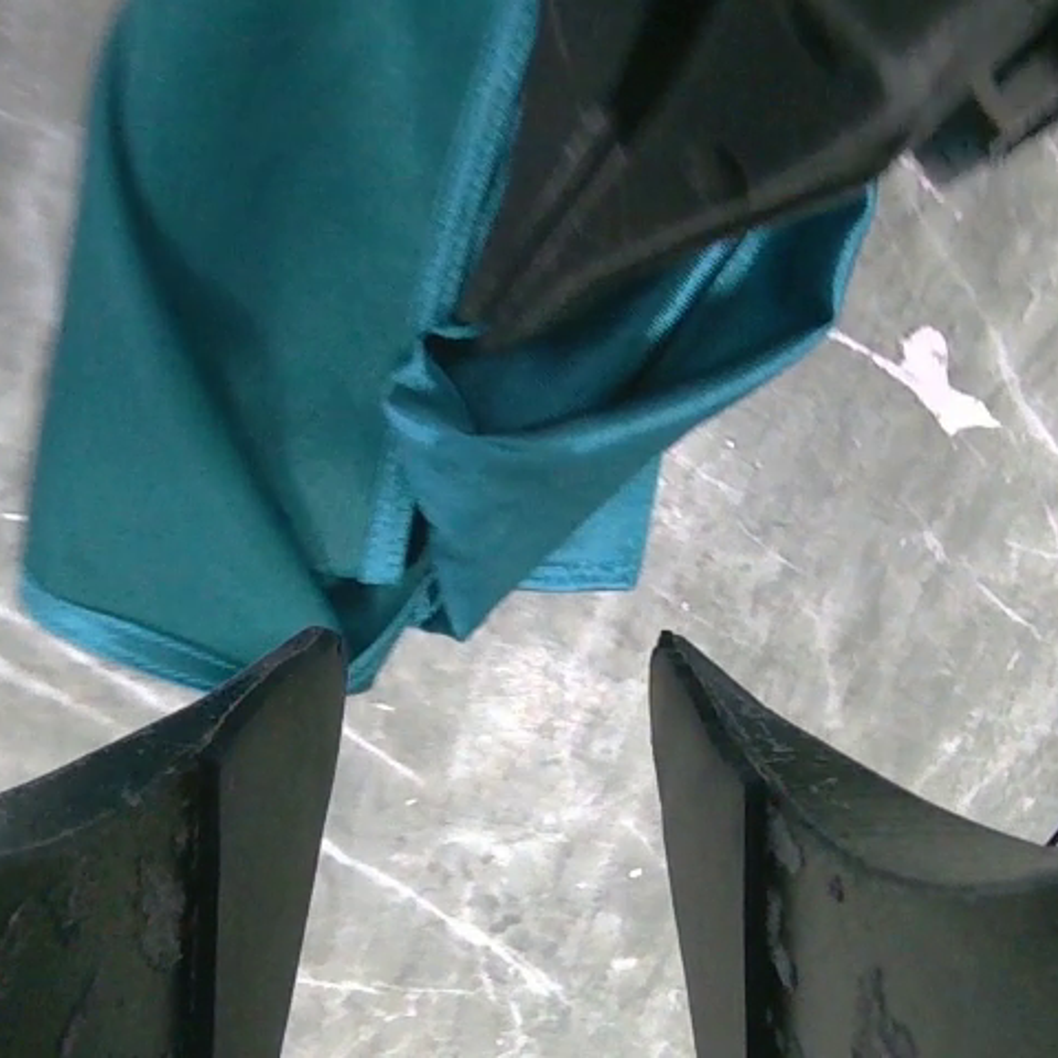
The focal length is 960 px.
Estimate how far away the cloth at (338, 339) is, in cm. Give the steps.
Physical size ≈ 12.6 cm
Edges: (65, 296), (733, 402)
Apparent size = √((733 - 65)² + (402 - 296)²) = 676 px
Distance = focal length · physical size / apparent size = 960 · 12.6 / 676 = 17.9 cm
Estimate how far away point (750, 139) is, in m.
0.107
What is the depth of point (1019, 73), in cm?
11.4
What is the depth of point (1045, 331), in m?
0.218
